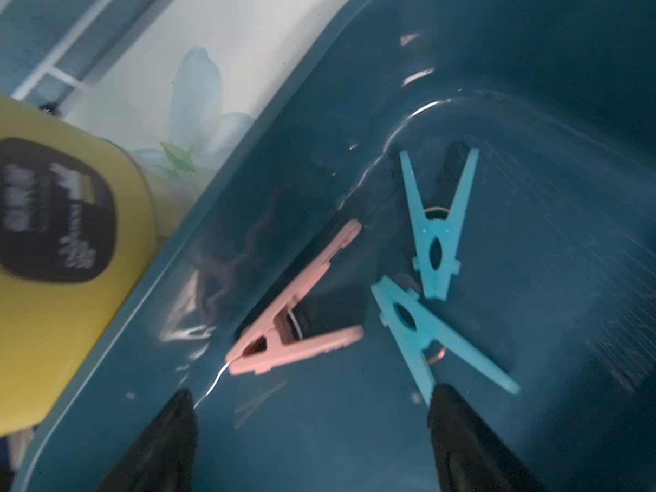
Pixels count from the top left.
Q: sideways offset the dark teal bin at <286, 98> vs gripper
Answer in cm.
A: 0.7 centimeters to the left
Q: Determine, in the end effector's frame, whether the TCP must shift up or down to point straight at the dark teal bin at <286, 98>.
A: up
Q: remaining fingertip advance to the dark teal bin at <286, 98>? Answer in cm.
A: 5.1 centimeters
